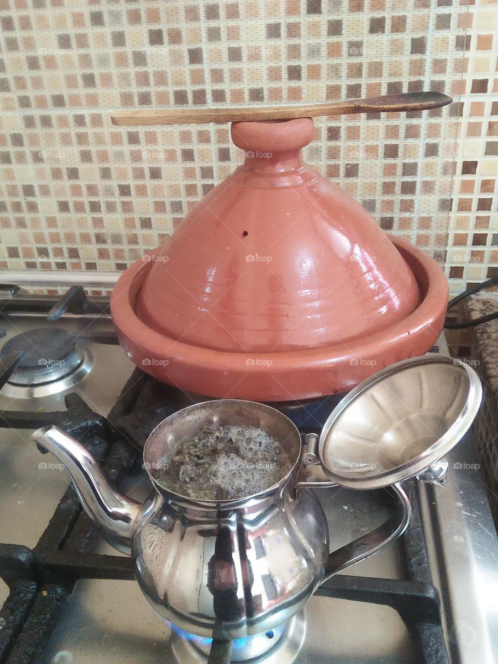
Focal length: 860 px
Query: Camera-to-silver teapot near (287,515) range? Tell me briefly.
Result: 52.9 cm or so.
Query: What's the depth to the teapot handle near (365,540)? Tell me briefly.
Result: It's about 55.6 cm away.
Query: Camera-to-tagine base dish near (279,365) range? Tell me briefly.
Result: Roughly 60.7 cm from the viewpoint.
